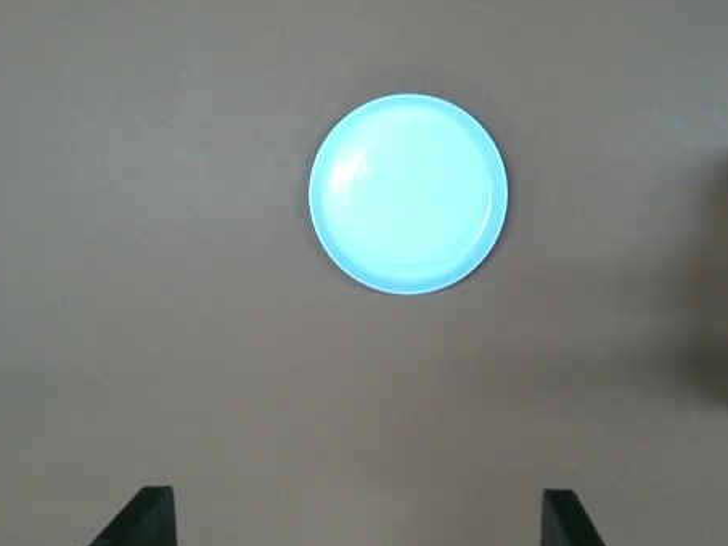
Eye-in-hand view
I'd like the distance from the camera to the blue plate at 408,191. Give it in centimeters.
59.2 cm
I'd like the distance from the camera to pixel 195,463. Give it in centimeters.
65.3 cm
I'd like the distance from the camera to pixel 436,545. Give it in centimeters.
63.5 cm
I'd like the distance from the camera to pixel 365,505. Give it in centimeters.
63.8 cm
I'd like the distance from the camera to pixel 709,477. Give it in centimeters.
59.7 cm
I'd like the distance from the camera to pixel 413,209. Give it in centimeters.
59.4 cm
